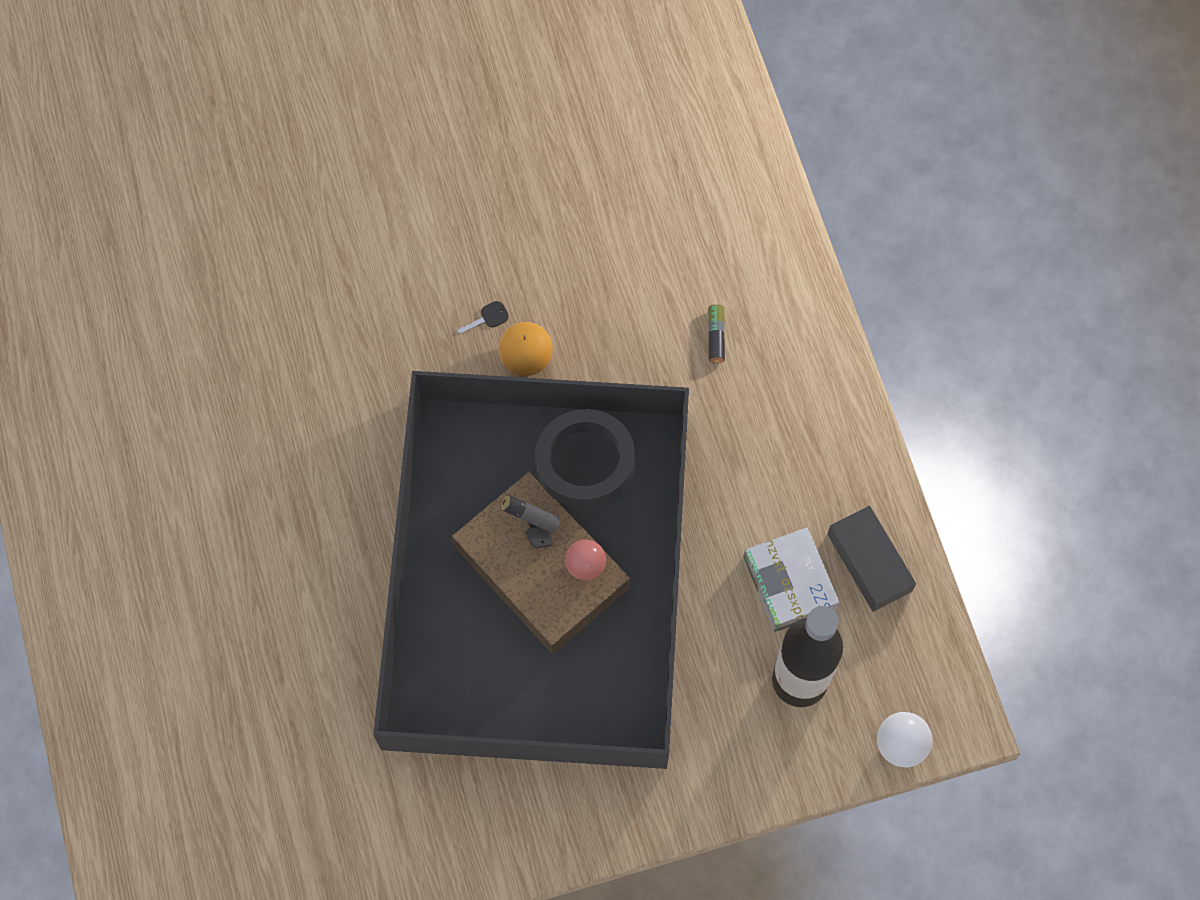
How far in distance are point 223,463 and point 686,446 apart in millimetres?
511

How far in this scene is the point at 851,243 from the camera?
10.633ft

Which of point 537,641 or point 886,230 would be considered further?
point 886,230

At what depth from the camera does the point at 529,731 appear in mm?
2120

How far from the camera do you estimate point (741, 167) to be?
2.355 meters

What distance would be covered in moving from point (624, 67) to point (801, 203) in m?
0.273

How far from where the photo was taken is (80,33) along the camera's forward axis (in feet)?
7.933

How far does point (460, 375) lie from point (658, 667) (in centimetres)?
37.9

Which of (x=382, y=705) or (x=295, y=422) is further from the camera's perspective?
(x=295, y=422)

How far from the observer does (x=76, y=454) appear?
2231 millimetres

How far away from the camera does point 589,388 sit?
86.12 inches

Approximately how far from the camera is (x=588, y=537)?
84.74 inches

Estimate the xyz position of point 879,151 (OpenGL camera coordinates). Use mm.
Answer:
(456, 487, -3299)

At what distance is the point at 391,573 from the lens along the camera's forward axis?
2.105 metres

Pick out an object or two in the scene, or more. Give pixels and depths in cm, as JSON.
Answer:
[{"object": "box", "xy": [538, 570], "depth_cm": 214.0}, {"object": "battery", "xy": [530, 513], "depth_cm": 212.2}]

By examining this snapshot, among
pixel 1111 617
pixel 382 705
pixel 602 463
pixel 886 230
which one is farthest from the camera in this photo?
pixel 886 230

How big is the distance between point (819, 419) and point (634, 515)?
9.27 inches

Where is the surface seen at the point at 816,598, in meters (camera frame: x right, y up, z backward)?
(0.230, -0.158, -2.144)
